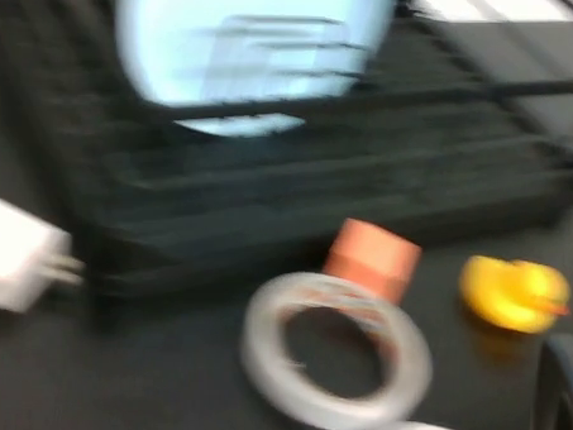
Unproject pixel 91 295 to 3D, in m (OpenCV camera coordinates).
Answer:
(-0.113, 0.047, 0.449)

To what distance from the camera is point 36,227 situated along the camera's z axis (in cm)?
44.0

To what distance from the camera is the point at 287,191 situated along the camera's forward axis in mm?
552

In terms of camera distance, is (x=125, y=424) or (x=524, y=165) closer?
(x=125, y=424)

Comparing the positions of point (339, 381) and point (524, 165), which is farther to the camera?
point (524, 165)

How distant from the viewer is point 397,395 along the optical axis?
428mm

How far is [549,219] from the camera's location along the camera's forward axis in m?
0.627

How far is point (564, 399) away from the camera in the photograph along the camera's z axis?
0.096 meters

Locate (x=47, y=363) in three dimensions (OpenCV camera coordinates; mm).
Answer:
(-125, 78, 408)

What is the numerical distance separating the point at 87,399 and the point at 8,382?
40 mm

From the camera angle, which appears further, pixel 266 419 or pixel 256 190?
pixel 256 190

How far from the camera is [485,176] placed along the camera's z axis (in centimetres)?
64.0

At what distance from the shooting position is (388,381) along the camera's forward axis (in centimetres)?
45.3

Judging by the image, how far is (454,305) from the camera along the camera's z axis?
0.520 meters

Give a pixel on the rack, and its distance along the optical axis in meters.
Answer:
(406, 163), 0.621 meters

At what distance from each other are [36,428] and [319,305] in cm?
17.9

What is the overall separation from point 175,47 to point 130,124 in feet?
0.217
